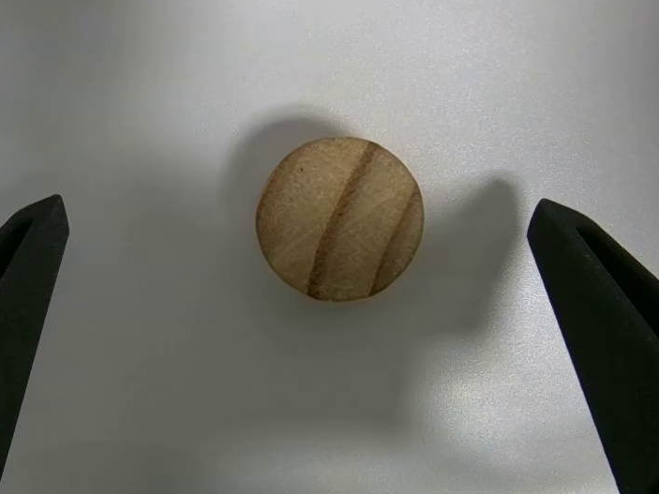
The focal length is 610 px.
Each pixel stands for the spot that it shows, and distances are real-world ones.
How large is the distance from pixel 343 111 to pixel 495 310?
5.7 cm

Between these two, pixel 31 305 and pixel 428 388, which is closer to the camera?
pixel 31 305

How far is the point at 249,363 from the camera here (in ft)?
0.47

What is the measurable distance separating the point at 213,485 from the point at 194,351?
3.3cm

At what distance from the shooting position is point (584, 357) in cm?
10.3

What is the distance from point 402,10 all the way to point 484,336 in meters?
0.08

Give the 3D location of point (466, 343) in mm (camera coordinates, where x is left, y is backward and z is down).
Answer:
(-31, -146, 22)

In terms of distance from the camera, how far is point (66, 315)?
13.8 cm

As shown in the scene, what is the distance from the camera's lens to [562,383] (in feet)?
0.49

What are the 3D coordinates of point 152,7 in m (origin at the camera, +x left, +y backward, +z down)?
(0.040, -0.134, -0.054)

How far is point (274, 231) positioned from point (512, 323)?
0.06 meters

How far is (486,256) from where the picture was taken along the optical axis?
144 mm

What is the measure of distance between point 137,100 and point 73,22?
0.92 inches

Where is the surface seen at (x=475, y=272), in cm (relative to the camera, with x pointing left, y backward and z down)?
(-3.3, -14.5, 0.6)

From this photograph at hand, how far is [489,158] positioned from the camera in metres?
0.14

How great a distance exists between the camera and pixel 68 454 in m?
0.14

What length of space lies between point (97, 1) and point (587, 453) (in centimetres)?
15.4

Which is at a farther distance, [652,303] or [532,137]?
[532,137]

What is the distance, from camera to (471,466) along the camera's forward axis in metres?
0.15

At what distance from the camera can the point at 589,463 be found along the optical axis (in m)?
0.15
